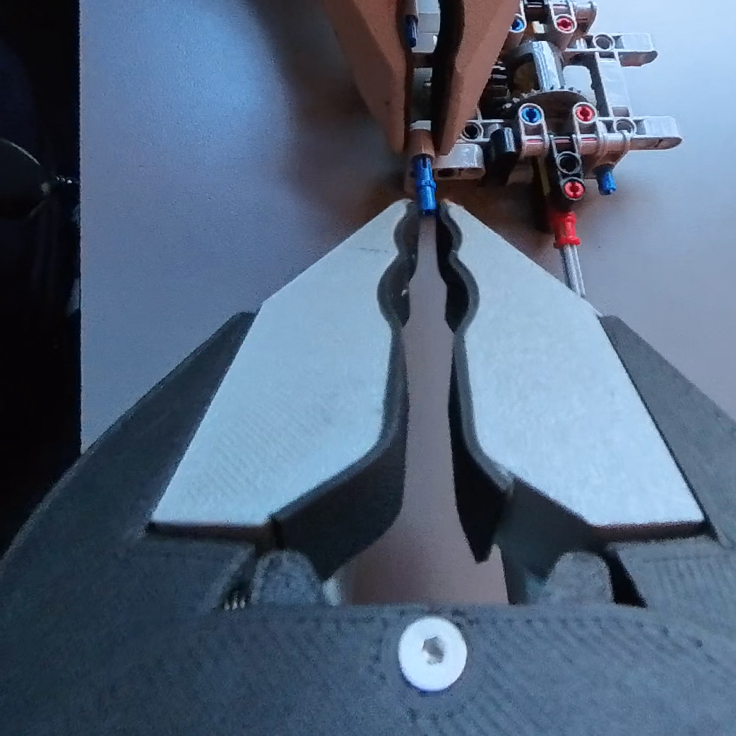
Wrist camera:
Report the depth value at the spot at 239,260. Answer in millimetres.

160 millimetres

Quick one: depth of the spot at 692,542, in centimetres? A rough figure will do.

6 centimetres

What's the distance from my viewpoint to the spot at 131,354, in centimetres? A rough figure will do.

15 centimetres

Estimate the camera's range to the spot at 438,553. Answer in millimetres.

152 millimetres

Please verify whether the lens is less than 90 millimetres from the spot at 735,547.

yes

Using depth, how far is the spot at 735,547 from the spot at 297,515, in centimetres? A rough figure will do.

5 centimetres

